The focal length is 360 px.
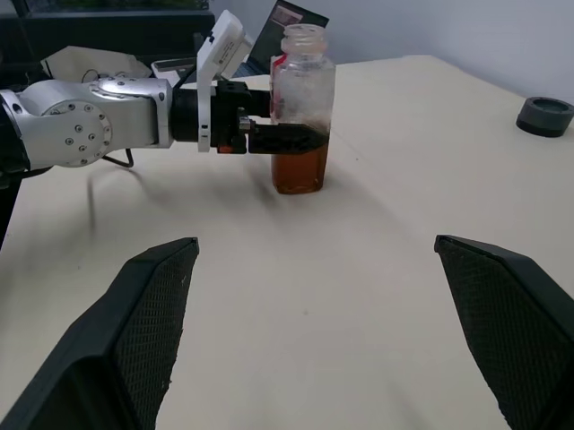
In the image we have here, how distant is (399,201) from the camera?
0.381 m

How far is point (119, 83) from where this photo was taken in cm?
31.9

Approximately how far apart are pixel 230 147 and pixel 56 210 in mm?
192

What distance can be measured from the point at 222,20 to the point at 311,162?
0.157 metres

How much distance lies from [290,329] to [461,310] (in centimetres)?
18.2

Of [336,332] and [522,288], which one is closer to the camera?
[522,288]

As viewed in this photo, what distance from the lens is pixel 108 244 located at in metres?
0.323

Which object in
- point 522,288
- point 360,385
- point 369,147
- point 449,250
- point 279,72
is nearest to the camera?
point 522,288

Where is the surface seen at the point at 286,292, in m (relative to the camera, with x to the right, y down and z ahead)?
(0.002, 0.062, 0.283)

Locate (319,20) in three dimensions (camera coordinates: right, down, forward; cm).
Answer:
(9.7, -52.3, 94.3)

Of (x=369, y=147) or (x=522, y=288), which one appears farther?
(x=369, y=147)

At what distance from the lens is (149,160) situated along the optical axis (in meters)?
0.437

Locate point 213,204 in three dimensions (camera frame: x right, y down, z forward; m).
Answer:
(-0.073, -0.010, 0.370)

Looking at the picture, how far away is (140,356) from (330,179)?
36.3 cm

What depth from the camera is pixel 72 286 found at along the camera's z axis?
28.5 centimetres

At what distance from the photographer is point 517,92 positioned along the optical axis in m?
0.652

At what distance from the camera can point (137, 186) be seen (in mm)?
393

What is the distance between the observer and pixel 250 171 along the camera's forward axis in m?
0.421

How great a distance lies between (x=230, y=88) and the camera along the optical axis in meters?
0.338

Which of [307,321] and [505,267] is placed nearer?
[505,267]

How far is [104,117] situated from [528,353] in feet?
1.078

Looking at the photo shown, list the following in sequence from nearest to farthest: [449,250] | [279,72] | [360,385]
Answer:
[449,250] < [360,385] < [279,72]

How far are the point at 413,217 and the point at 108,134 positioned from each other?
0.300 meters
